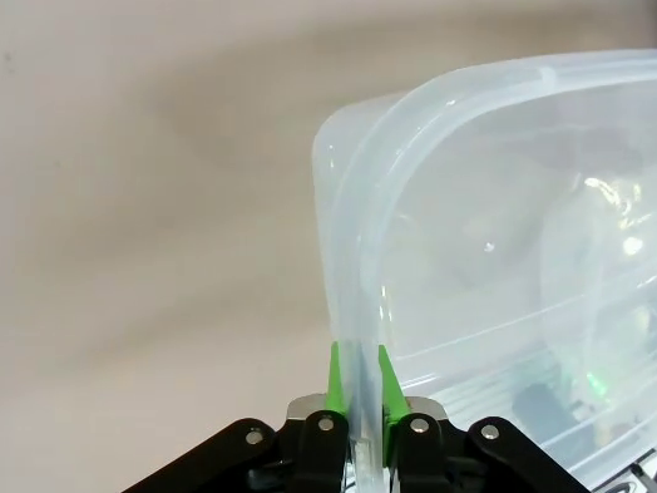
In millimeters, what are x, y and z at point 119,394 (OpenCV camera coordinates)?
(-189, 132, 366)

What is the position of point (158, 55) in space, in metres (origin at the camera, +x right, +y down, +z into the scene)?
(-0.115, -0.129, 0.275)

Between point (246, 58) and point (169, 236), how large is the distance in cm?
14.0

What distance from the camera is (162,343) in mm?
357

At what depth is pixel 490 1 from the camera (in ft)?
1.017

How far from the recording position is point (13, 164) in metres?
0.273

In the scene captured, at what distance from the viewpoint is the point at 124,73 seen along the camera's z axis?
0.273 meters

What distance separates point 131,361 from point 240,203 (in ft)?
0.553

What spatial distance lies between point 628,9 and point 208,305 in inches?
19.04

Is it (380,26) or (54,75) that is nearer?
(54,75)

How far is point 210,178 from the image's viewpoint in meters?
0.317

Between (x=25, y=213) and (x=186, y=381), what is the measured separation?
0.648ft

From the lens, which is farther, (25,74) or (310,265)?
(310,265)

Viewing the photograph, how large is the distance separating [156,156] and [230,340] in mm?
164

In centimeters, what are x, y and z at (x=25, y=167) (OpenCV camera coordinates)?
(-22.0, -5.9, 27.7)

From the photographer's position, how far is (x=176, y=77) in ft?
0.929

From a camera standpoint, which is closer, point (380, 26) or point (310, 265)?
point (380, 26)

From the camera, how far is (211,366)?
14.84 inches

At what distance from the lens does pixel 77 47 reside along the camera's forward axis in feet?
0.842

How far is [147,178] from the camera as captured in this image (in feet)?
1.000

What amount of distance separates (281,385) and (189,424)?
9.8cm
